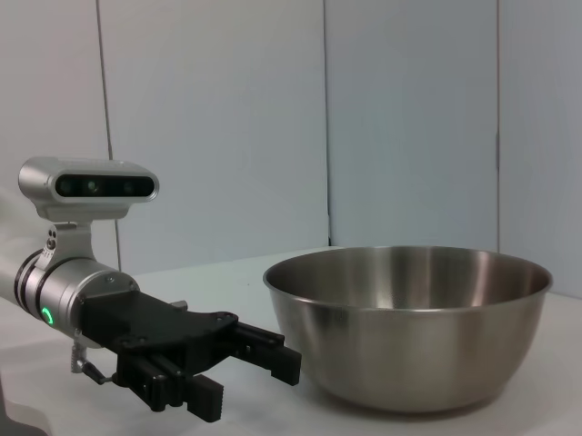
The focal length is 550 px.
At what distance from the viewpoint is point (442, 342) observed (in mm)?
347

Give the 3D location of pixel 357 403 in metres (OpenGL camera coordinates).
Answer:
(0.043, -0.130, -0.391)

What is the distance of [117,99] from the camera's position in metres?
0.835

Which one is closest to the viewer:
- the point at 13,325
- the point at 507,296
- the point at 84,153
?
the point at 507,296

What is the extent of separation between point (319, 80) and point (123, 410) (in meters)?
0.733

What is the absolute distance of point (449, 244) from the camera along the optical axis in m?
0.821

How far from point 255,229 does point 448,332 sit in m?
0.661

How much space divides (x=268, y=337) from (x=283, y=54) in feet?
2.339

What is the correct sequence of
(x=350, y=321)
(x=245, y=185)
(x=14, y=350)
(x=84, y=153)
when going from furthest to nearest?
(x=245, y=185), (x=84, y=153), (x=14, y=350), (x=350, y=321)

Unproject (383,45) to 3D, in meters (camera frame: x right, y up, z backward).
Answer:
(0.137, 0.276, -0.880)

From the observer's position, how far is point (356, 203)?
3.260 feet

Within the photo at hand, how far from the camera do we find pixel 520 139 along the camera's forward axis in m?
0.693

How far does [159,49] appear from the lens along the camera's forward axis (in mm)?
855

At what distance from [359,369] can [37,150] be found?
625 mm

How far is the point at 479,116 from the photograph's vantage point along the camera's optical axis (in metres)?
0.742

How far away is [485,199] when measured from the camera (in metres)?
0.752

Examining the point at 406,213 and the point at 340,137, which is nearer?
the point at 406,213

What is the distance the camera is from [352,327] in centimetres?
35.8

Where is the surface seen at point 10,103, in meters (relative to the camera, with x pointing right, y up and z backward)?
(-0.396, 0.161, -0.768)

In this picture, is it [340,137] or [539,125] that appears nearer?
[539,125]

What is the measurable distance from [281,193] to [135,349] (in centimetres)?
71.1

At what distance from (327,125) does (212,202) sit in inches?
10.58
